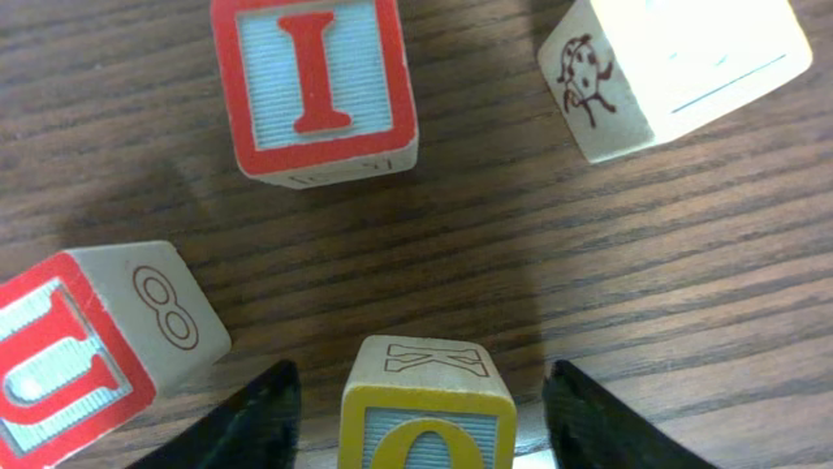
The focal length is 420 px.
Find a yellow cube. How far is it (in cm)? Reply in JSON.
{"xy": [430, 414], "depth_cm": 7.0}
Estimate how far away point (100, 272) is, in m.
0.072
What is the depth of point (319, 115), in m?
0.068
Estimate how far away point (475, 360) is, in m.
0.087
